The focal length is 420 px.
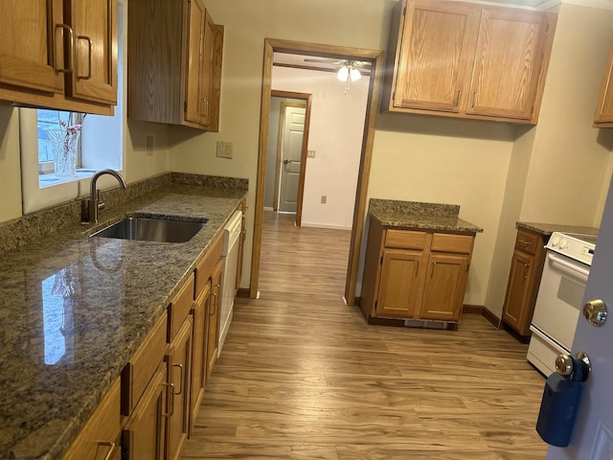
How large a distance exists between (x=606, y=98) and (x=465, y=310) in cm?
187

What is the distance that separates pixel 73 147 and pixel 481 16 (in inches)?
106

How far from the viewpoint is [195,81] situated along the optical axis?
254cm

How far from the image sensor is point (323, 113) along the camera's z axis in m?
6.23

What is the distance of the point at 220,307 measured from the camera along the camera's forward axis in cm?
220

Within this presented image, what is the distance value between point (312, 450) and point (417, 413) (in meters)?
0.64

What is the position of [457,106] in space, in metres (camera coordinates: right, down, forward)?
(1.07, -0.87, 2.97)

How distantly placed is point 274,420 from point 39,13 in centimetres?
182

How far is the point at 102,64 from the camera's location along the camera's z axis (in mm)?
1321

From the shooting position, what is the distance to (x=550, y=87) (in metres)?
3.00

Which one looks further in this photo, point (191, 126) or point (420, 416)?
point (191, 126)

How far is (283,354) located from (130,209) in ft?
4.14

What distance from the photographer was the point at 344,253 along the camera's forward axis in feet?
17.2

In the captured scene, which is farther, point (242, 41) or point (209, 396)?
point (242, 41)

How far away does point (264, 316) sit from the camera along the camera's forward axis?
3.17 m

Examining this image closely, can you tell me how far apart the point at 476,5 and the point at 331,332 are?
2469mm

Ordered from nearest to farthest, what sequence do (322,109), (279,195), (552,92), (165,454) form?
(165,454)
(552,92)
(322,109)
(279,195)

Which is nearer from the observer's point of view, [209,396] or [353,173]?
[209,396]

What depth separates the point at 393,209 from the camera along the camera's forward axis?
3.43 meters

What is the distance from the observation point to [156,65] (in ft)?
7.72

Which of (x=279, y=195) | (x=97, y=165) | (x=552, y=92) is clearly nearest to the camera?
(x=97, y=165)

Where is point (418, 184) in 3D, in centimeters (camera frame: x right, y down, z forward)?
(91, -37, 342)

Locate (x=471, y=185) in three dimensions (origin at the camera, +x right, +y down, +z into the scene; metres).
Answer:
(1.35, -0.36, 3.43)
